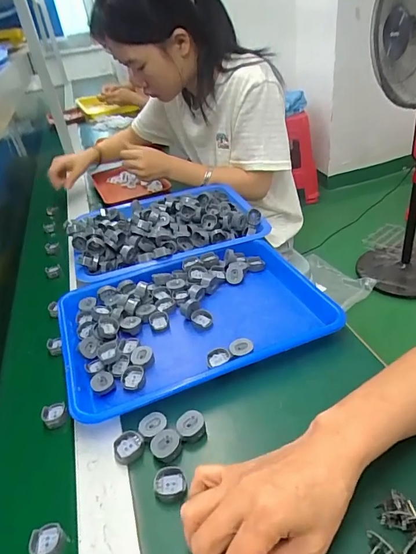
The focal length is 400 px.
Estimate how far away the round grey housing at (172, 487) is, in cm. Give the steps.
Edges: (170, 466), (170, 503)
Physical span ≈ 3.4 cm
Apparent span = 503 - 466 = 37 px
Depth = focal length · physical span / apparent span = 400 · 3.4 / 37 = 36.8 cm
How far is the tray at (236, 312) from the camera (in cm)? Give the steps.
Edges: (69, 411), (344, 312)
Physical span ≈ 39.6 cm
Apparent span = √((344 - 69)² + (411 - 312)²) = 292 px
Depth = focal length · physical span / apparent span = 400 · 39.6 / 292 = 54.2 cm
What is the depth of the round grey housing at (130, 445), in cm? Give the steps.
Edges: (128, 430), (128, 465)
Physical span ≈ 3.4 cm
Apparent span = 465 - 430 = 35 px
Depth = focal length · physical span / apparent span = 400 · 3.4 / 35 = 38.9 cm
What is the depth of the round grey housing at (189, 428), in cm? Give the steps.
Edges: (191, 410), (191, 442)
Physical span ≈ 3.3 cm
Apparent span = 442 - 410 = 32 px
Depth = focal length · physical span / apparent span = 400 · 3.3 / 32 = 41.2 cm
